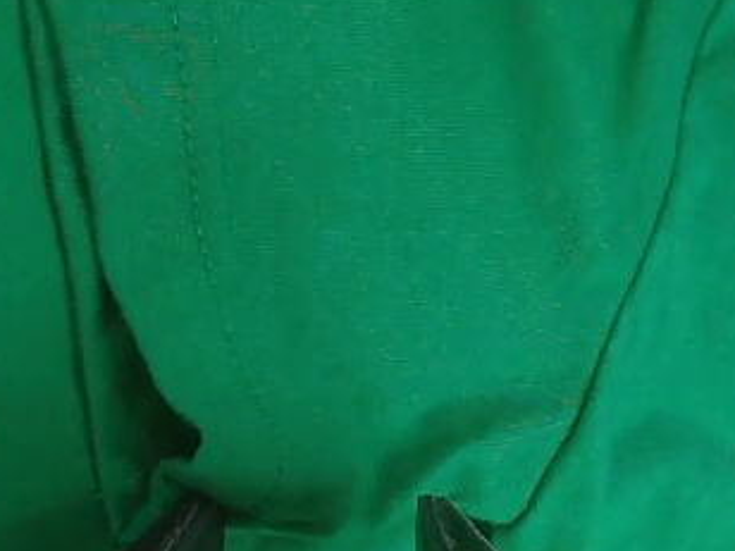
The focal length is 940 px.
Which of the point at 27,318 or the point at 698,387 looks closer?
the point at 27,318

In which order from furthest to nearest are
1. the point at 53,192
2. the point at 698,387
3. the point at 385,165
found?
the point at 698,387
the point at 385,165
the point at 53,192

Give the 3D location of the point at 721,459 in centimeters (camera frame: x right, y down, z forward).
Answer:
(8.1, 4.2, 21.0)

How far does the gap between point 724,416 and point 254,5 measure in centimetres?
14.0

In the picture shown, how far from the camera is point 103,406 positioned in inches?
5.25

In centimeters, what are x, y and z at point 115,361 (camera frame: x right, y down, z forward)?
(-3.6, 1.2, 13.4)

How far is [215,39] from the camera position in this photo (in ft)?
0.432

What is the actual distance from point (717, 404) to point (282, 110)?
12.5 cm

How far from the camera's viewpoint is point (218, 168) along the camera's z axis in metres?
0.135

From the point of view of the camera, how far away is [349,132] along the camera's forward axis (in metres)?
0.146

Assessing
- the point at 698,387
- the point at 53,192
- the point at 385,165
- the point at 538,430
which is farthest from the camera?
the point at 698,387

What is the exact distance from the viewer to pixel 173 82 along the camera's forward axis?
13.0 cm

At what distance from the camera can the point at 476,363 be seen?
0.540 feet

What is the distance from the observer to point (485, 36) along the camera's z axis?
0.516ft

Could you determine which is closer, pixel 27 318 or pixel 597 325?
pixel 27 318

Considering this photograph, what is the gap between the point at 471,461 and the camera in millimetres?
164

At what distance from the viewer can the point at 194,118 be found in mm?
132

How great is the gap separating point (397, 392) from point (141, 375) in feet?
0.142

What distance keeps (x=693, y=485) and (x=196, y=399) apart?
0.399 ft

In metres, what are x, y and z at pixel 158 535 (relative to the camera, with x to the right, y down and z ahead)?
(-0.027, 0.034, 0.118)

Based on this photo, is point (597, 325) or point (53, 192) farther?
point (597, 325)

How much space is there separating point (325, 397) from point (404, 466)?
2.1 centimetres

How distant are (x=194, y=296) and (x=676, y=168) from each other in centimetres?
10.3
